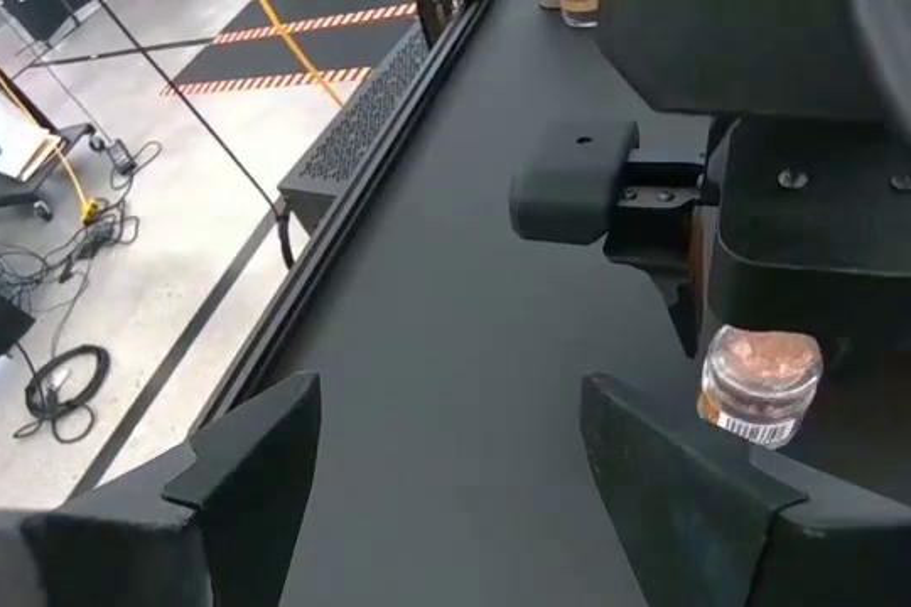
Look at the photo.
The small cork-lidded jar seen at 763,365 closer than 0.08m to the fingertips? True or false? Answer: false
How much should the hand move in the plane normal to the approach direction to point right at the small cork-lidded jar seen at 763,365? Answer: right by 0.130m / down by 0.037m
